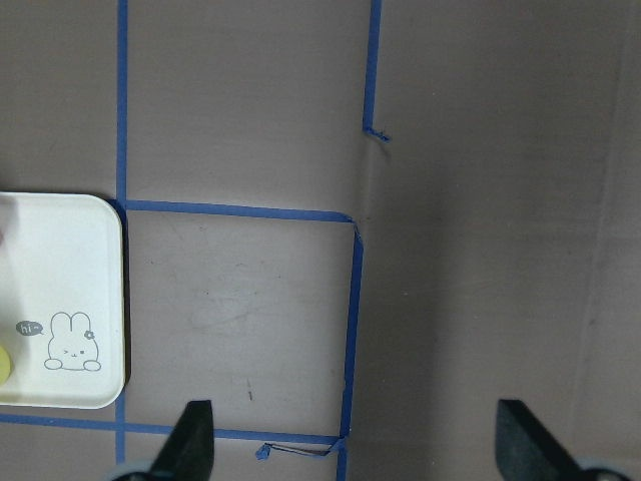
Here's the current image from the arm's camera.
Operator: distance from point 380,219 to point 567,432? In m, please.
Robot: I get 0.30 m.
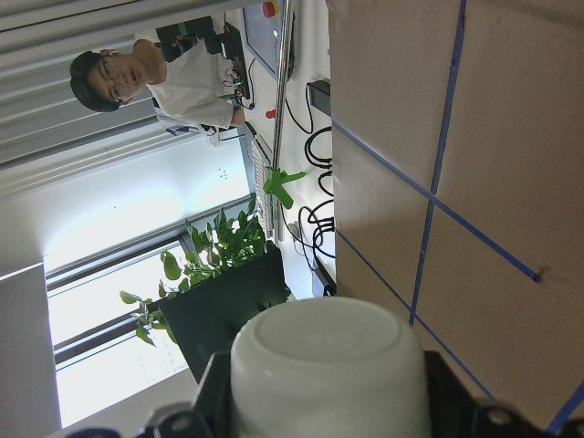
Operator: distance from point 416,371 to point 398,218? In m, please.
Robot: I get 0.52 m.
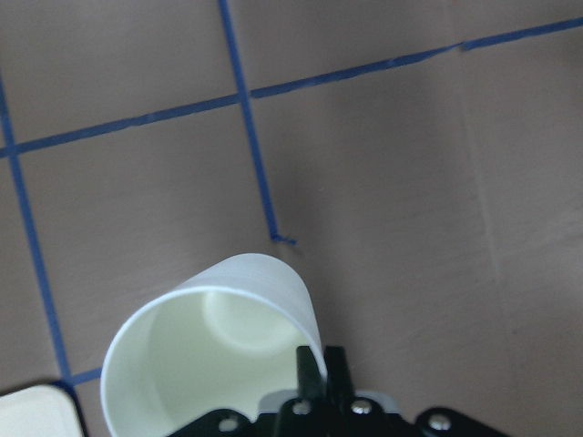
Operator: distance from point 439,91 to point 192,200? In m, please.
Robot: I get 0.30 m.
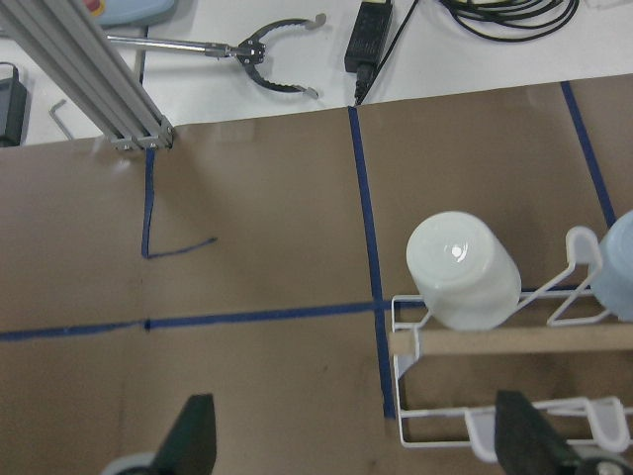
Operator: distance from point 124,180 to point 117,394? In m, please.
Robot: I get 0.23 m.
